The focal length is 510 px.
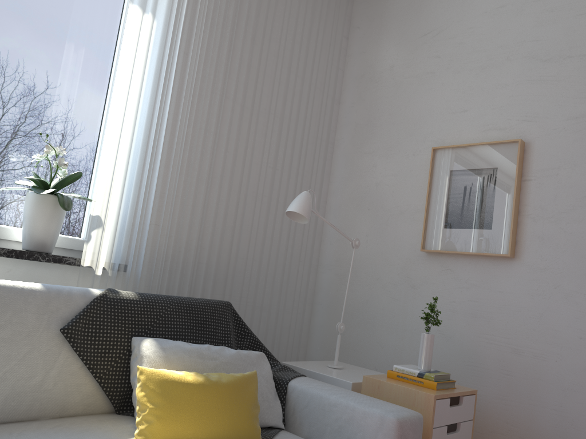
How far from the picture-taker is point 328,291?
2881 millimetres

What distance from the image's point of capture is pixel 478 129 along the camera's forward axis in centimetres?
243

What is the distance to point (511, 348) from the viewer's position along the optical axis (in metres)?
2.15

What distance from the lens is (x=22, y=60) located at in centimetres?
203

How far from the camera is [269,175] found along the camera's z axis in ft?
8.42

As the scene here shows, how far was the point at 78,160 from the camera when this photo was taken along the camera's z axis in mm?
2199

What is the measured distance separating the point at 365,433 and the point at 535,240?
1148 millimetres

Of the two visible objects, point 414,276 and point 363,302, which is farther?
point 363,302

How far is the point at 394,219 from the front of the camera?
2662 mm

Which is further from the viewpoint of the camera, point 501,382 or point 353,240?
point 353,240

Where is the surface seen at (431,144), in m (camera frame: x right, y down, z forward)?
(0.71, -0.43, 2.59)

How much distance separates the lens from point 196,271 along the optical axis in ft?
7.41

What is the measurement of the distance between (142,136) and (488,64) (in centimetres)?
166

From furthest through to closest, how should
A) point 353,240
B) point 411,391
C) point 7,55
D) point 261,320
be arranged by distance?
point 261,320, point 353,240, point 7,55, point 411,391

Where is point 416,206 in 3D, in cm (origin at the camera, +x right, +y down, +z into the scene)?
(63, -11, 259)

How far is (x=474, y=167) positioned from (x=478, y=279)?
0.52 meters

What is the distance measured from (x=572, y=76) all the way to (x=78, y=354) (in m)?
2.21

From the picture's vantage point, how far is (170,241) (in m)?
2.17

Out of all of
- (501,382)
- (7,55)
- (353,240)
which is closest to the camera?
(7,55)

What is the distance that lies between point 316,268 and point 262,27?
4.39 feet

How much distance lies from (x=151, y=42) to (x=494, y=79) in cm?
157

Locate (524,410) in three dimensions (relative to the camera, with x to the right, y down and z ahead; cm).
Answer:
(95, 74, 207)

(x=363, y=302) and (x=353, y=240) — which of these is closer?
(x=353, y=240)
